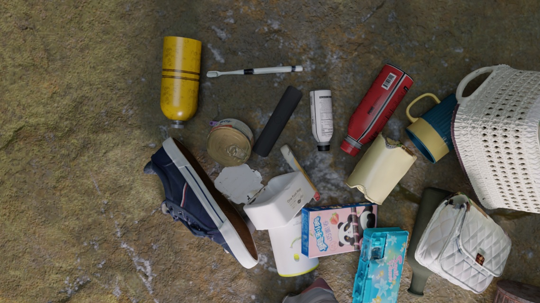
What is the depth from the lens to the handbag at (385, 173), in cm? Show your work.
Edges: (403, 144), (364, 197)
True size across the line of sight ~ 11.9 cm
Size in pixels = sqrt((403 - 364)**2 + (197 - 144)**2) = 66 px
Focal length ~ 440 px
Distance = focal length * true size / size in pixels = 440 * 11.9 / 66 = 79.3 cm
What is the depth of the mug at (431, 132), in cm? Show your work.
Edges: (430, 93), (431, 162)
True size across the line of sight ~ 12.6 cm
Size in pixels = sqrt((431 - 430)**2 + (162 - 93)**2) = 69 px
Distance = focal length * true size / size in pixels = 440 * 12.6 / 69 = 80.3 cm
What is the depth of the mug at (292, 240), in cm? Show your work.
Edges: (288, 221), (308, 272)
True size across the line of sight ~ 10.5 cm
Size in pixels = sqrt((308 - 288)**2 + (272 - 221)**2) = 55 px
Distance = focal length * true size / size in pixels = 440 * 10.5 / 55 = 84.0 cm
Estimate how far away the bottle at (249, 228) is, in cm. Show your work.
Edges: (248, 216), (226, 252)
True size across the line of sight ~ 8.3 cm
Size in pixels = sqrt((248 - 226)**2 + (252 - 216)**2) = 42 px
Distance = focal length * true size / size in pixels = 440 * 8.3 / 42 = 87.0 cm
